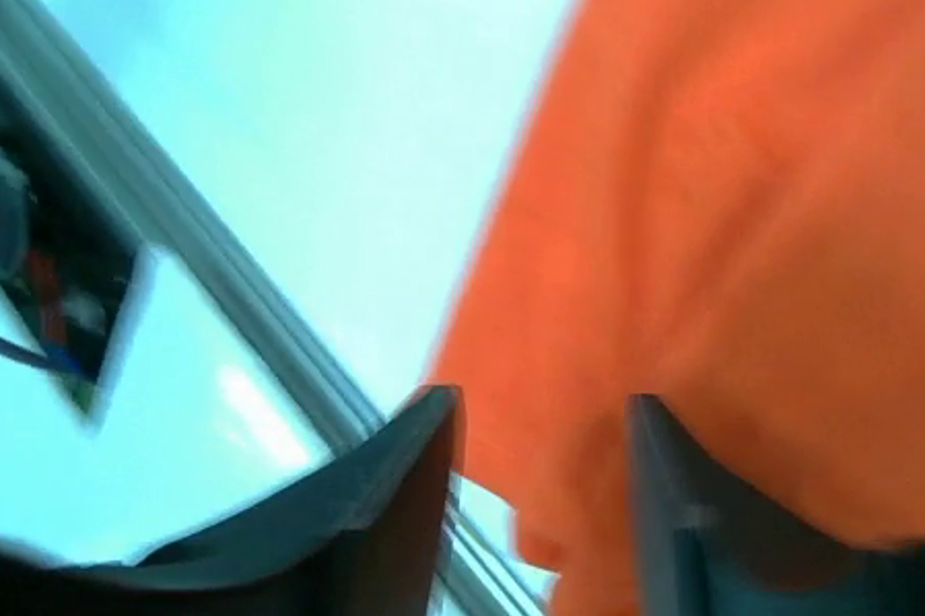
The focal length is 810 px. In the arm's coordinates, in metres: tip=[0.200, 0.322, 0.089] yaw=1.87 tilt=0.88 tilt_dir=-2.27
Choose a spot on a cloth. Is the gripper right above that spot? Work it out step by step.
Cloth: pixel (870, 188)
Going straight down, the gripper lands at: (714, 343)
Error right in the picture ~ 0.036 m
Error up in the picture ~ 0.041 m
Picture right, in the arm's axes = (cos(yaw), sin(yaw)) = (cos(1.87), sin(1.87)) = (-0.295, 0.956)
Picture up, in the arm's axes = (-sin(yaw), cos(yaw)) = (-0.956, -0.295)
Move = error right * picture right + error up * picture up = 0.036 * (-0.295, 0.956) + 0.041 * (-0.956, -0.295) = (-0.050, 0.022) m
Target = tip + move = (0.200, 0.322) + (-0.050, 0.022) = (0.150, 0.344) m
Distance to move = sqrt((-0.050)**2 + 0.022**2) = 0.055 m
Lined up (within 0.02 m)? 0.055 >= 0.02, so no
